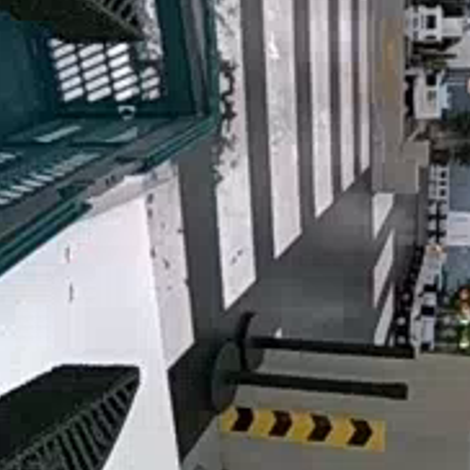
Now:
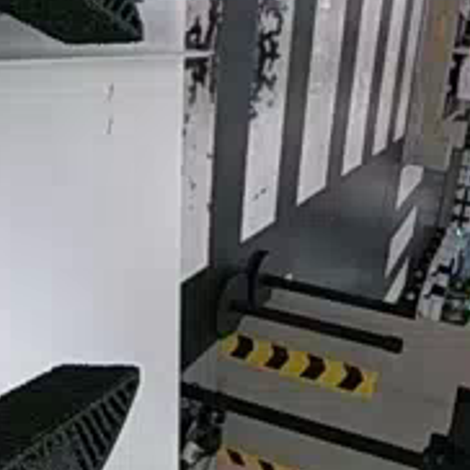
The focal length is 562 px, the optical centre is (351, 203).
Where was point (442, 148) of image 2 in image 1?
[409, 169]
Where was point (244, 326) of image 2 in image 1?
[240, 396]
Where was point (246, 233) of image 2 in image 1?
[229, 299]
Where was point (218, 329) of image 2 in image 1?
[214, 404]
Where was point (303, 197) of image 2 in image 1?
[280, 249]
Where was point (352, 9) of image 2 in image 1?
[301, 53]
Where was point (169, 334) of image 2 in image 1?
out of view
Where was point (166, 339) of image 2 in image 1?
out of view
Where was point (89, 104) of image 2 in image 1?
[44, 279]
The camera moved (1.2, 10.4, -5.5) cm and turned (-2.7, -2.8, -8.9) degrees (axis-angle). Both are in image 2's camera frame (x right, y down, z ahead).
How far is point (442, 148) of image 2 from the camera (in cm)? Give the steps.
Same point in image 1: (409, 169)
Lens distortion: small
Corrected for the turn = (409, 169) rotated by (2.7, 2.8, 8.9) degrees = (444, 154)
Disparity in y = 154 - 148 = 6 px, too small to triangulate
Depth ~ 675.8 cm
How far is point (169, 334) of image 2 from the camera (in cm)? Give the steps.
Same point in image 1: out of view, so can't triangulate
Depth ~ 80.6 cm
